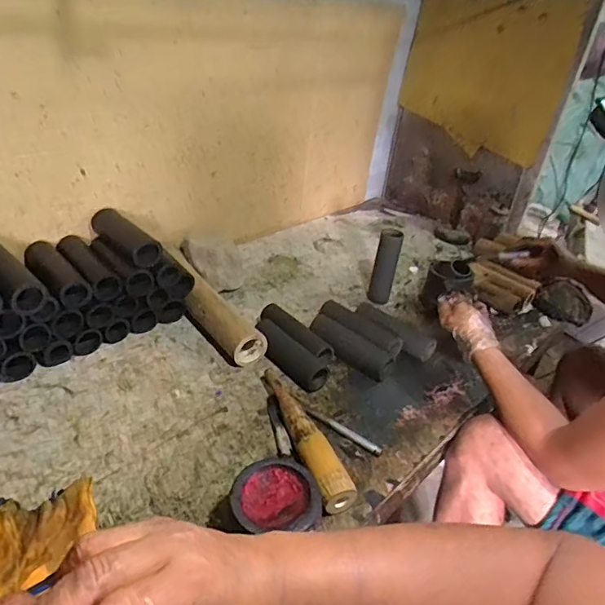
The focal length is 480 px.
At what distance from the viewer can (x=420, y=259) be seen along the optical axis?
1.384 m

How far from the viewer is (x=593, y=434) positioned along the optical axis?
621mm

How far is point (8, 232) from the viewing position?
87.8 centimetres

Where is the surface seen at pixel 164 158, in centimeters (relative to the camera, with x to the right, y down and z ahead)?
(-30.2, -31.5, 105.1)

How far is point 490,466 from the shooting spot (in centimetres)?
78.9

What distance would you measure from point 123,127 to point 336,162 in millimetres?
700

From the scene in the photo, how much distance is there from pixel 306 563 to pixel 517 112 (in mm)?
1314

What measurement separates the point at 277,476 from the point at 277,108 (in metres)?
0.938

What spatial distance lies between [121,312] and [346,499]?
53.1cm

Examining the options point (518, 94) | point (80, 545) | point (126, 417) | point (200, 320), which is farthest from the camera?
point (518, 94)

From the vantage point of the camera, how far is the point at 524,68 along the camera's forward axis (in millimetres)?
1251

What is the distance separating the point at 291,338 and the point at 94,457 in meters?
0.396

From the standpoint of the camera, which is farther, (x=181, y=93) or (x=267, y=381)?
(x=181, y=93)

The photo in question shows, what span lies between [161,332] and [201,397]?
0.703ft

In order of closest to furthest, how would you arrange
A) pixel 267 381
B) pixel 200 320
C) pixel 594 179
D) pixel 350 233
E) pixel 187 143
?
pixel 267 381 → pixel 200 320 → pixel 187 143 → pixel 350 233 → pixel 594 179

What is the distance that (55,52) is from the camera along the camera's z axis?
809mm

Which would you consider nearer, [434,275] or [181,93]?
[181,93]

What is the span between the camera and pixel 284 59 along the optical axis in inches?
45.43

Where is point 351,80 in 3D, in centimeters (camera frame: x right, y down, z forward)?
(13.6, -62.3, 134.7)

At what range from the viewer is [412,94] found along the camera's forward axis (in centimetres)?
161.3

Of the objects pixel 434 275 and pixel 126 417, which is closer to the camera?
pixel 126 417

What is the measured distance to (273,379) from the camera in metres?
0.841

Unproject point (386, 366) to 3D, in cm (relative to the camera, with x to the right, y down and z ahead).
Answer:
(15.9, 12.2, 91.7)
